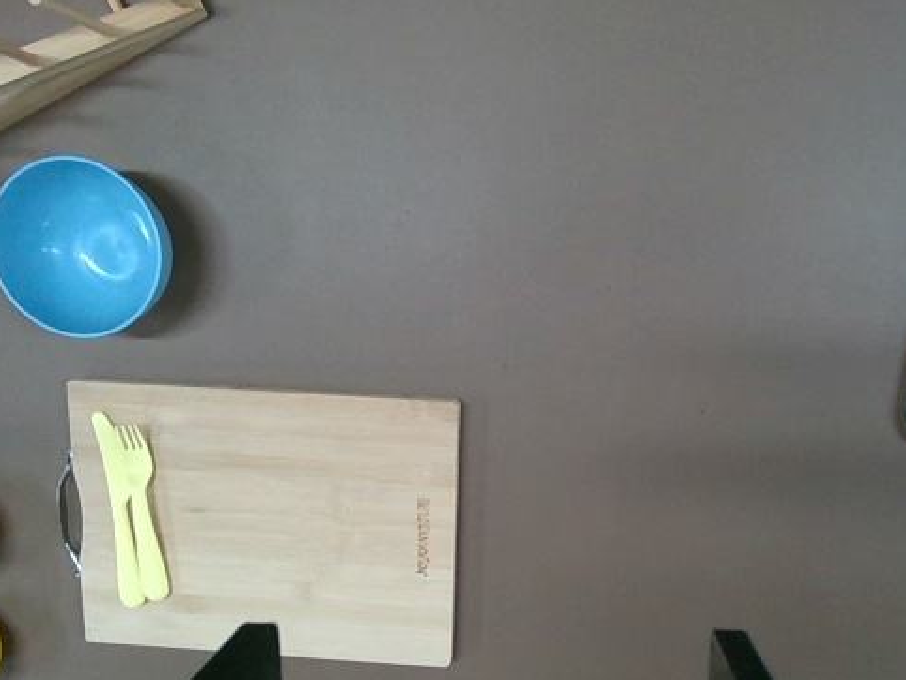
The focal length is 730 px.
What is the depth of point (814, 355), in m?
0.599
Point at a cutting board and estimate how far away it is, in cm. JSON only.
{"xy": [303, 508], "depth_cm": 62.1}
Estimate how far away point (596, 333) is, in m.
0.600
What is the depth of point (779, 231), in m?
0.583
